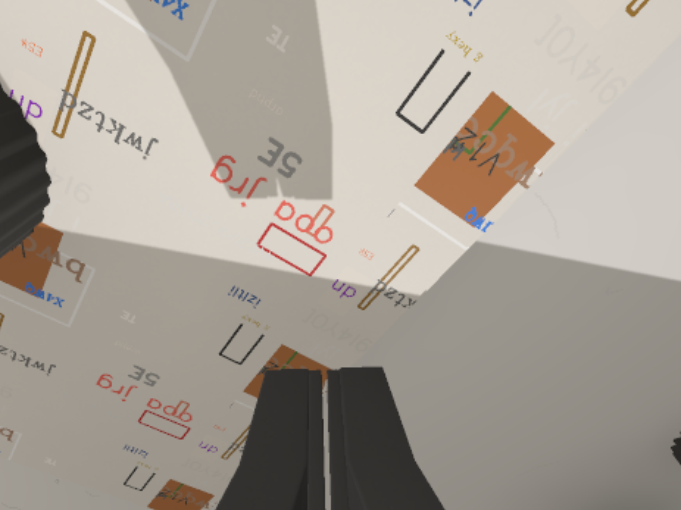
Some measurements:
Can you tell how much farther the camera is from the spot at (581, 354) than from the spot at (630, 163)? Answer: approximately 29 mm
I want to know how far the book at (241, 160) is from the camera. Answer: approximately 90 mm
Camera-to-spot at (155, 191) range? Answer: approximately 93 mm
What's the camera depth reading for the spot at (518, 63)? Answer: approximately 83 mm
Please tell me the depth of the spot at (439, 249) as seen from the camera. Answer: approximately 102 mm
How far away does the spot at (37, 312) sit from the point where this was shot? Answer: approximately 108 mm
